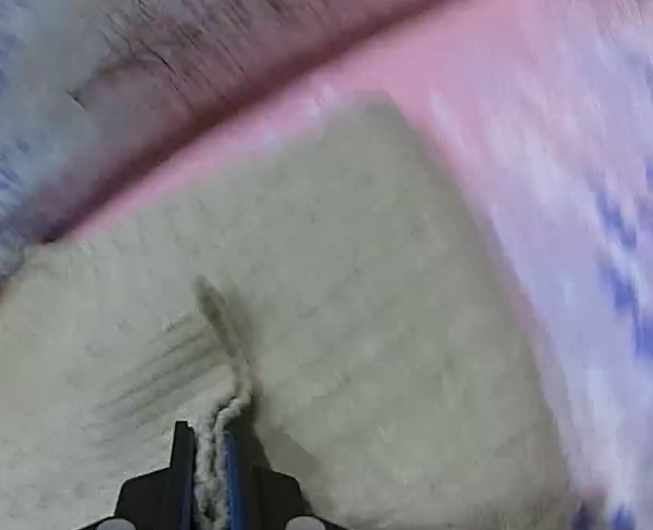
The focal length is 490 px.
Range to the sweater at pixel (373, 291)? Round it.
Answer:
13 centimetres.
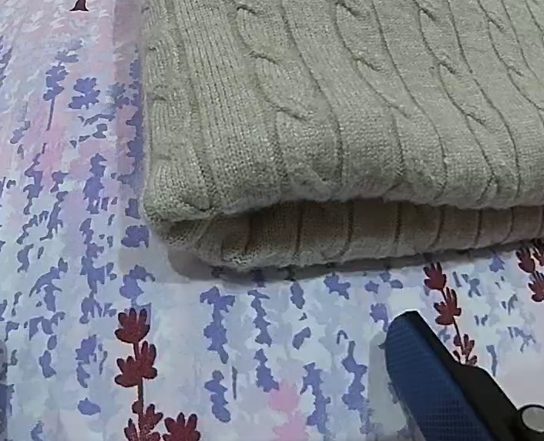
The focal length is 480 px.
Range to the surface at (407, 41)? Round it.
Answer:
12 centimetres.
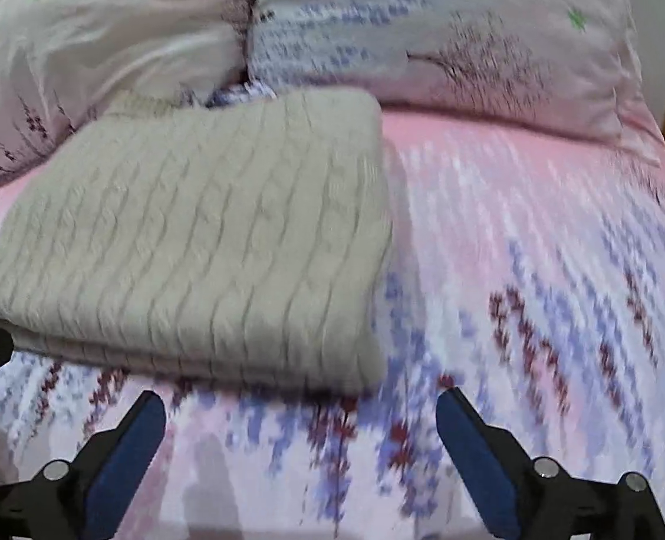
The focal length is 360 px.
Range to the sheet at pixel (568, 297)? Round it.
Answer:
16 centimetres.
